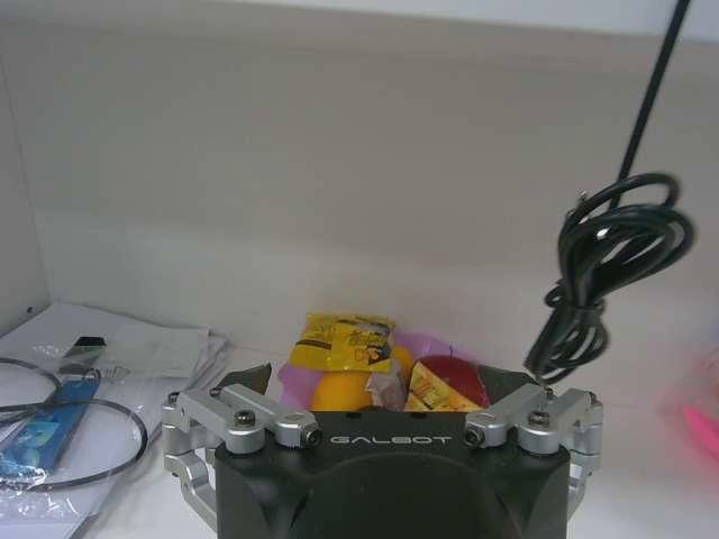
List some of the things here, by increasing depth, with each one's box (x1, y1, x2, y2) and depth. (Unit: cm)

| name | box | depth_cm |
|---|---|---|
| blue package | [0, 376, 99, 483] | 36.8 |
| thin black cable | [0, 357, 62, 427] | 40.2 |
| clear plastic bag | [0, 332, 198, 523] | 42.1 |
| orange fruit | [311, 372, 372, 411] | 42.8 |
| yellow patterned packet | [290, 313, 394, 373] | 47.0 |
| white paper stack | [0, 303, 226, 539] | 49.7 |

